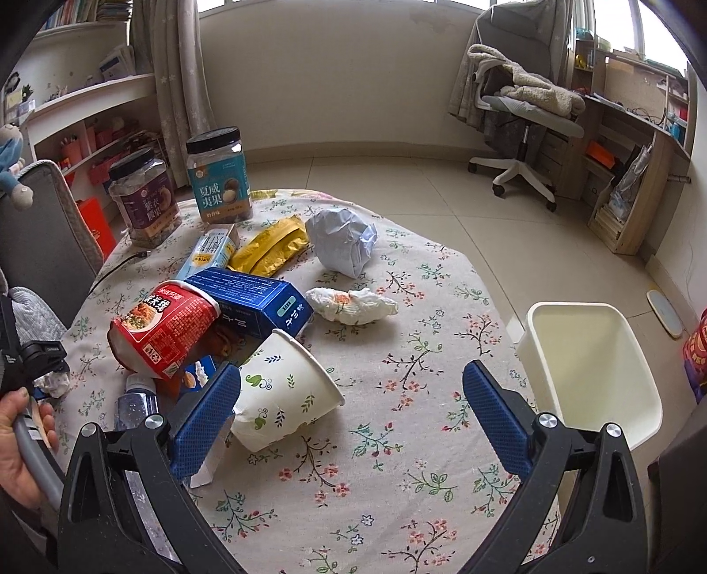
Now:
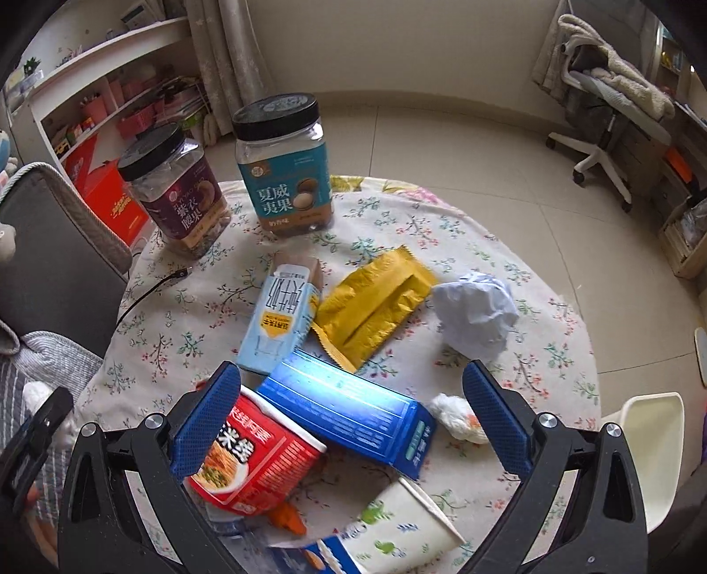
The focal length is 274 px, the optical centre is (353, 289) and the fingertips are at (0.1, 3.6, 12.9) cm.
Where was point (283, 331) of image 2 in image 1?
[206, 262]
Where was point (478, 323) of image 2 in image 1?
[333, 233]
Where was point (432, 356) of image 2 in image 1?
[314, 277]
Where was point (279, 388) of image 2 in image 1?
[195, 279]
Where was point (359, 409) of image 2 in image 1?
[244, 285]
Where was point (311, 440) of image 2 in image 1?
[208, 298]
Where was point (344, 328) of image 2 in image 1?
[249, 264]
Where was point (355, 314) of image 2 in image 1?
[257, 255]
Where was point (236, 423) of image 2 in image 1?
[161, 293]
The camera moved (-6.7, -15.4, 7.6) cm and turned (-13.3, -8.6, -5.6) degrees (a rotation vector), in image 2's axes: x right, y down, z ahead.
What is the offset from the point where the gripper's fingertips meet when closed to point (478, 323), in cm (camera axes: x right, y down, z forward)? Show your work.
In image 1: (333, 233)
Lens distortion: small
With the camera's turn undone = (333, 233) rotated by (13.3, 8.6, 5.6) degrees = (384, 162)
Parallax in y = 162 − 323 = -161 px
Pixels from centre = 162 − 289 = -127 px
Depth = (focal length × move down − pixels from centre × move ahead) / parallax = (274 × (-15.4) − (-127) × 7.6) / (-161) = (-4219.6 − (-965.2)) / (-161) = -3254.4 / (-161) = 20.2 cm
Right of the camera ≈ 10.1 cm
Down from the camera ≈ 2.8 cm
From the fingertips = (right, down, depth) − fingertips = (10.1, 2.8, 20.2) − (0.1, 3.6, 12.9) = (10.0, -0.8, 7.3) cm
If I closed now, would that point be between the fingertips? no
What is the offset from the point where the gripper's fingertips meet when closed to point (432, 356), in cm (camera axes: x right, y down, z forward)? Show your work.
In image 1: (314, 277)
Lens distortion: small
With the camera's turn undone = (314, 277) rotated by (13.3, 8.6, 5.6) degrees = (359, 210)
Parallax in y = 210 − 356 = -146 px
Pixels from centre = 210 − 289 = -79 px
Depth = (focal length × move down − pixels from centre × move ahead) / parallax = (274 × (-15.4) − (-79) × 7.6) / (-146) = (-4219.6 − (-600.4)) / (-146) = -3619.2 / (-146) = 24.8 cm
Right of the camera ≈ 7.6 cm
Down from the camera ≈ 6.5 cm
From the fingertips = (right, down, depth) − fingertips = (7.6, 6.5, 24.8) − (0.1, 3.6, 12.9) = (7.5, 2.9, 11.9) cm
If I closed now, would that point be between the fingertips? no
